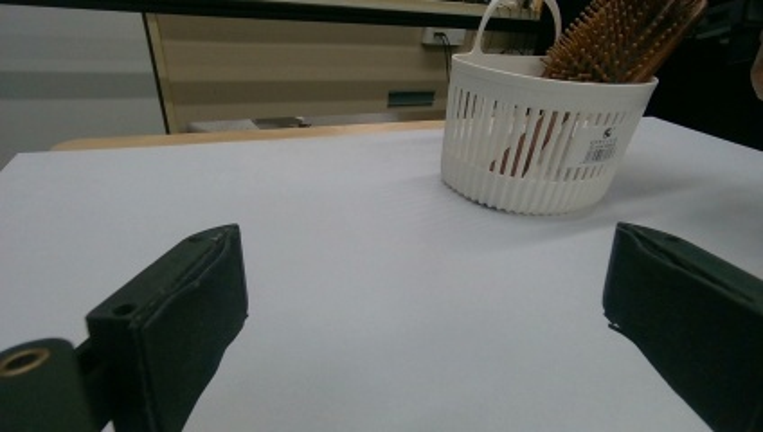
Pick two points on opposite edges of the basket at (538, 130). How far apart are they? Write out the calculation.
Actual size: about 14.0 cm
Edges: (451, 82), (616, 166)
Apparent size = sqrt((616 - 451)^2 + (166 - 82)^2) = 185 px
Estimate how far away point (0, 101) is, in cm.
104.7
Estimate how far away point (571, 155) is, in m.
0.27
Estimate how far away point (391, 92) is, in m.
1.56
